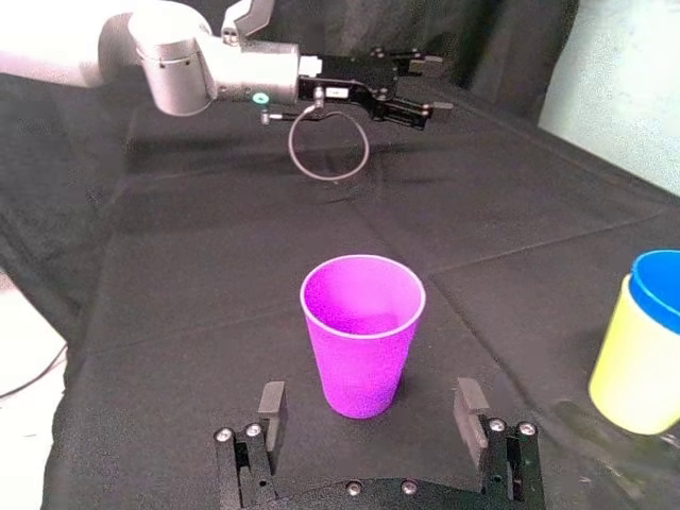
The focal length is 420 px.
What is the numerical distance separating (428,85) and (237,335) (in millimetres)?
694

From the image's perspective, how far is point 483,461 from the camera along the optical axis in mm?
145

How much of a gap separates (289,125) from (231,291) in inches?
14.72

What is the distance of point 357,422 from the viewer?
24.5cm

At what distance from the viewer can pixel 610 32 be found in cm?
77.7

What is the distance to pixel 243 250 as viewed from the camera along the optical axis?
383 millimetres

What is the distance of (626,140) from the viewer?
788 millimetres

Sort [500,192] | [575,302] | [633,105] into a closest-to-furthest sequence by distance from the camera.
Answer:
1. [575,302]
2. [500,192]
3. [633,105]

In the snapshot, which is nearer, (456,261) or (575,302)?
(575,302)

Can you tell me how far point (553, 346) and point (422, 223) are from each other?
174 mm

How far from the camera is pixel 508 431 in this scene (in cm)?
15.1

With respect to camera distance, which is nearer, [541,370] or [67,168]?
[541,370]

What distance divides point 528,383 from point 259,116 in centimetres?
56.5

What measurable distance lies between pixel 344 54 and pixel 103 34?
52.1 cm

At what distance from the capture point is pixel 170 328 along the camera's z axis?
1.000 ft

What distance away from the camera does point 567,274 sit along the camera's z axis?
355 mm

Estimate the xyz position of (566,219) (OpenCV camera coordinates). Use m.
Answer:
(0.228, -0.043, 0.426)

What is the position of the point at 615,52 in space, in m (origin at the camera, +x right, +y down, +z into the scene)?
(0.509, -0.392, 0.776)

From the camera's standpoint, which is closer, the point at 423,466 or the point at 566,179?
the point at 423,466

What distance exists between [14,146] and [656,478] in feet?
3.65

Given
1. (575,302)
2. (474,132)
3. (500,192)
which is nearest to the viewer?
(575,302)

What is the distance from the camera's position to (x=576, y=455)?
22.9 centimetres

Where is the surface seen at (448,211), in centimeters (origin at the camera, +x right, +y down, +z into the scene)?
(11.0, -5.2, 43.7)
